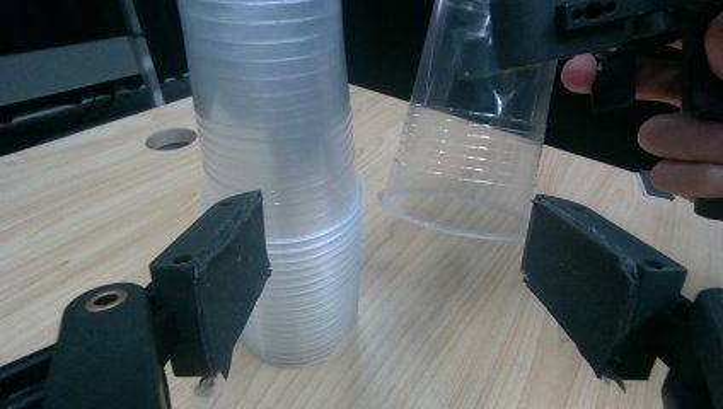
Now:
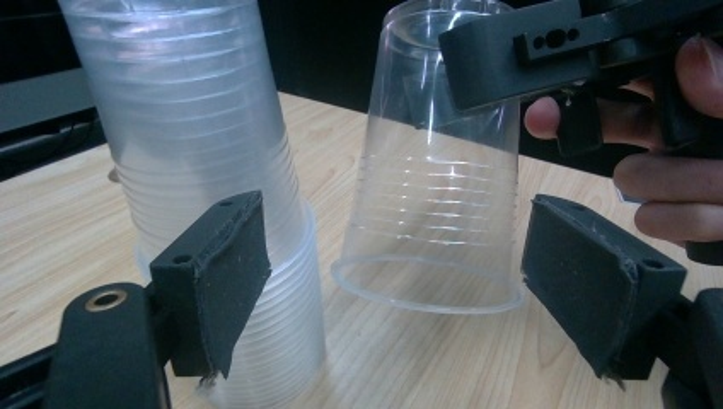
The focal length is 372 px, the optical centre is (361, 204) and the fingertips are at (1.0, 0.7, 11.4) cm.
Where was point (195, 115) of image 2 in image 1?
[274, 75]
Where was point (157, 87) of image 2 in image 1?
[245, 47]
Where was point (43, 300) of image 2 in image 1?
[93, 253]
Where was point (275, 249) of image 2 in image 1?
[327, 210]
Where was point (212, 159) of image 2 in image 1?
[284, 118]
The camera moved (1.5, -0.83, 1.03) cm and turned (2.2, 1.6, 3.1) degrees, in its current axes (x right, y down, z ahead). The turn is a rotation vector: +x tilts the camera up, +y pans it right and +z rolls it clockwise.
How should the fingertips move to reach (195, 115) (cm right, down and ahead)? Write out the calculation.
Match in image 1: (274, 75)
Lens distortion: small
With the camera's turn undone = (274, 75) rotated by (-2.2, -1.6, -3.1) degrees = (258, 95)
Disparity in x = 258 − 195 = 63 px
Pixels from centre = 258 − 361 = -103 px
Depth = (focal length × move right − pixels from centre × move ahead) ÷ disparity = (372 × 1.5 − (-103) × 1.03) ÷ 63 = (558 − (-106.09)) ÷ 63 = 664.09 ÷ 63 = 10.5 cm
Right of the camera = (x − centre x) × depth ÷ focal length = (195 − 361) × 10.5 ÷ 372 = -4.7 cm
Down from the camera = (y − centre y) × depth ÷ focal length = (115 − 204) × 10.5 ÷ 372 = -2.5 cm
From the fingertips = (right, down, depth) − fingertips = (-4.7, -2.5, 10.5) − (1.0, 0.7, 11.4) = (-5.7, -3.2, -0.9) cm
Between the fingers? no
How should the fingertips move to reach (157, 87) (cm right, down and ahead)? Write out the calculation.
Match in image 1: (245, 47)
Lens distortion: small
With the camera's turn undone = (245, 47) rotated by (-2.2, -1.6, -3.1) degrees = (227, 69)
Disparity in x = 227 − 157 = 70 px
Pixels from centre = 227 − 361 = -134 px
Depth = (focal length × move right − pixels from centre × move ahead) ÷ disparity = (372 × 1.5 − (-134) × 1.03) ÷ 70 = (558 − (-138.02)) ÷ 70 = 696.02 ÷ 70 = 9.9 cm
Right of the camera = (x − centre x) × depth ÷ focal length = (157 − 361) × 9.9 ÷ 372 = -5.4 cm
Down from the camera = (y − centre y) × depth ÷ focal length = (87 − 204) × 9.9 ÷ 372 = -3.1 cm
From the fingertips = (right, down, depth) − fingertips = (-5.4, -3.1, 9.9) − (1.0, 0.7, 11.4) = (-6.4, -3.8, -1.5) cm
Between the fingers? no
